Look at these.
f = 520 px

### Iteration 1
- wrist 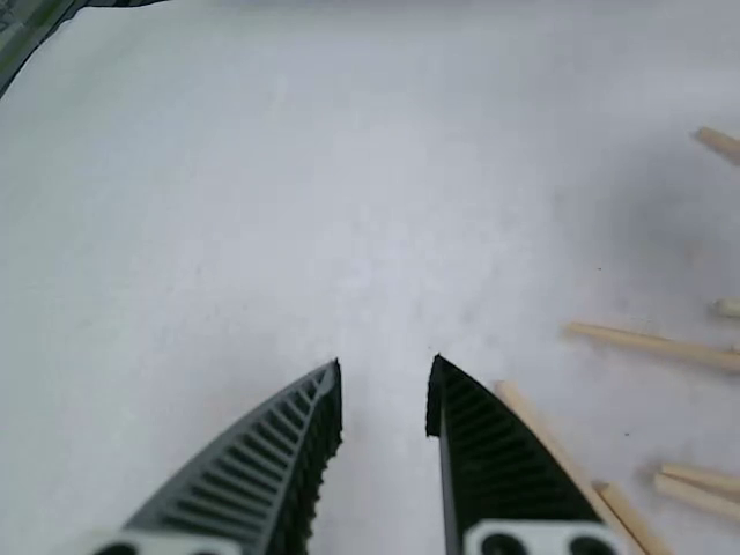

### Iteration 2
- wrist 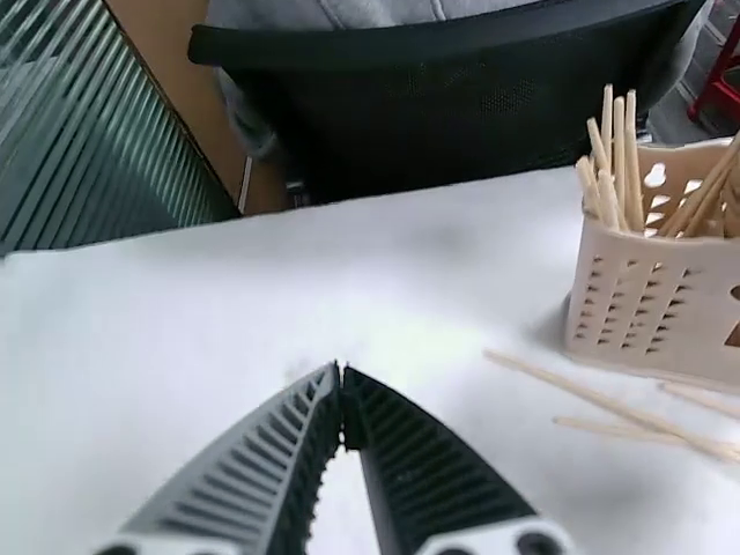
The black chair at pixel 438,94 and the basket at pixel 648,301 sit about 12 inches from each other.
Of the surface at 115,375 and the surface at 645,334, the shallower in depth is the surface at 645,334.
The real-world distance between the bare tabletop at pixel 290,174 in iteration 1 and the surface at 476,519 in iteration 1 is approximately 10 inches.
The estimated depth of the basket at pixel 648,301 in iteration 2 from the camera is 13 inches.
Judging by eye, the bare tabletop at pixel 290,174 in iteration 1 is 12 inches from the camera.
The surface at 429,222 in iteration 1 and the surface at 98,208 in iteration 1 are 9 inches apart.
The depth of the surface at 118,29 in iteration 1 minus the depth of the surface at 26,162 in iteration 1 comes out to 3 inches.
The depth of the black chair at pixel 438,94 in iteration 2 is 21 inches.
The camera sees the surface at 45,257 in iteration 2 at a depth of 24 inches.
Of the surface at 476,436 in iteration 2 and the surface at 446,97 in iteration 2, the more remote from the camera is the surface at 446,97 in iteration 2.
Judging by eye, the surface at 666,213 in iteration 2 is 13 inches from the camera.
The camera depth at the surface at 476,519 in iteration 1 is 3 inches.
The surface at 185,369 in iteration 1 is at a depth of 10 inches.
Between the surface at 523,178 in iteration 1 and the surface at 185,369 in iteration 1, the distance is 7 inches.
